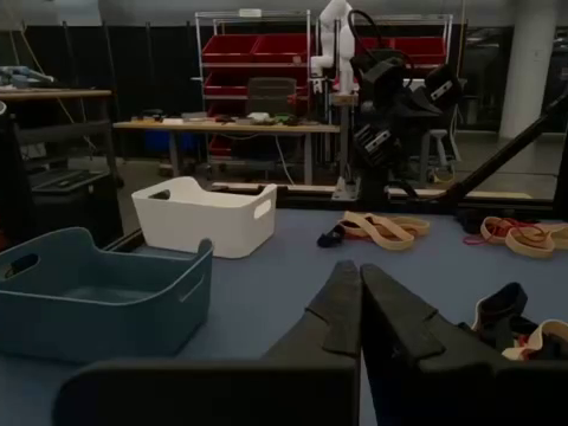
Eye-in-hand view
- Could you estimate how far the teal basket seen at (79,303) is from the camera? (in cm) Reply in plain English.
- In camera coordinates, the teal basket seen at (79,303) has a depth of 29.7 centimeters.
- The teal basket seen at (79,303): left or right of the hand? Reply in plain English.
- With respect to the fingers, the teal basket seen at (79,303) is located on the left.
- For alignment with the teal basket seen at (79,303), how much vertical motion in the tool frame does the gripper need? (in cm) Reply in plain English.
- On the wrist cam picture, the teal basket seen at (79,303) is away from where the fingers aim, vertically, by 11.0 centimeters down.
